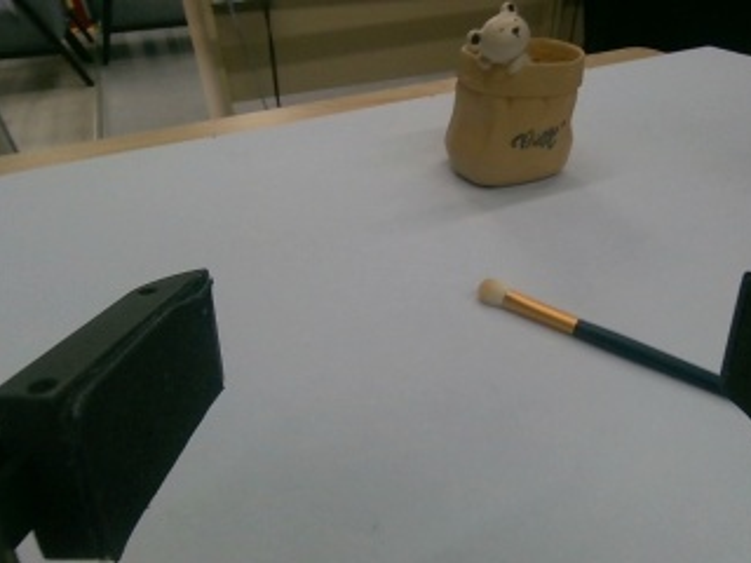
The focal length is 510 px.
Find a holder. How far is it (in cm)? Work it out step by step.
Position in the image: (512, 123)
Edges: (456, 86), (574, 107)
Size in the image = sqrt((574 - 456)**2 + (107 - 86)**2) = 120 px
Physical size ~ 7.4 cm
Depth = focal length * physical size / size in the image = 510 * 7.4 / 120 = 31.4 cm
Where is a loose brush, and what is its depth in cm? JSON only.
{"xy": [578, 324], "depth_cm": 22.0}
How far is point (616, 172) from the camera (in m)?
0.35
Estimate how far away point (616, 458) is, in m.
0.18
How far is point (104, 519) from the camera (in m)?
0.06
